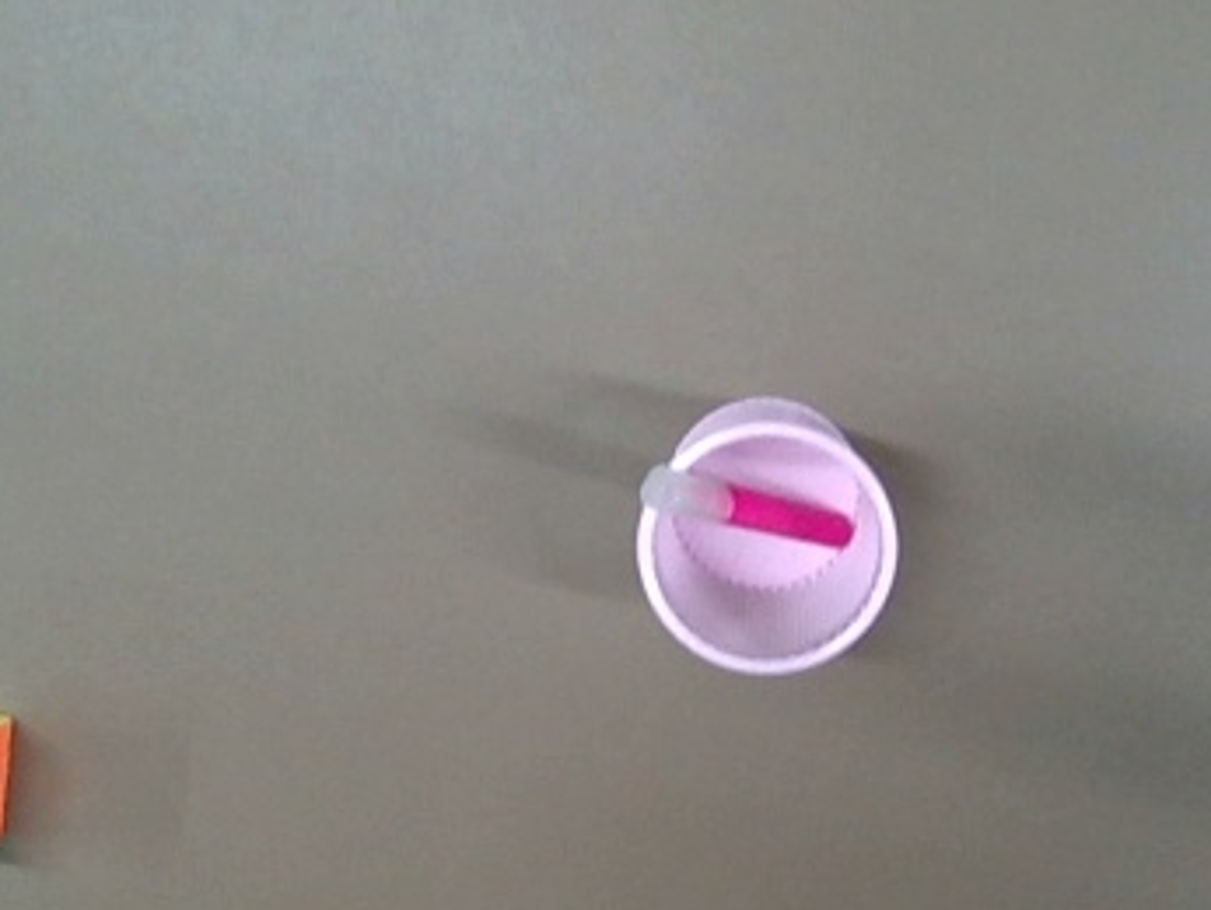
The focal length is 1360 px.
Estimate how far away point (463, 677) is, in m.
0.590
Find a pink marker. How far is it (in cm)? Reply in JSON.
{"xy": [670, 491], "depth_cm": 45.8}
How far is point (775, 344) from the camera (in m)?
0.553
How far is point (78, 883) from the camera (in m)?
0.621
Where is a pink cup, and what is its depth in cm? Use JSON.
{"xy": [757, 600], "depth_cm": 55.7}
